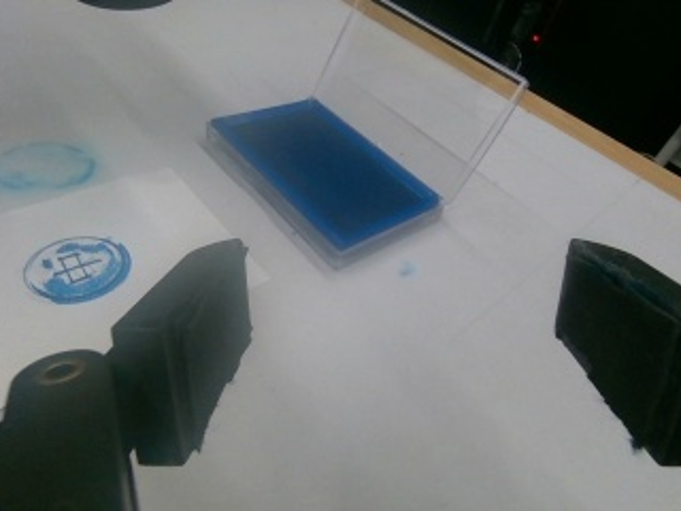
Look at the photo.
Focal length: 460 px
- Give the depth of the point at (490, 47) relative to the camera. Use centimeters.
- ~168.2 cm
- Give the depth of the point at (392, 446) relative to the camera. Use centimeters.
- ~18.5 cm
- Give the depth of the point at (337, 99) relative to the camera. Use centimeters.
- ~34.3 cm
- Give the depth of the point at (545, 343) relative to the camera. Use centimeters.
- ~23.7 cm
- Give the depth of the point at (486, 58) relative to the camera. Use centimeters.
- ~26.0 cm
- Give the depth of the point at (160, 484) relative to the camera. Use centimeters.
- ~16.3 cm
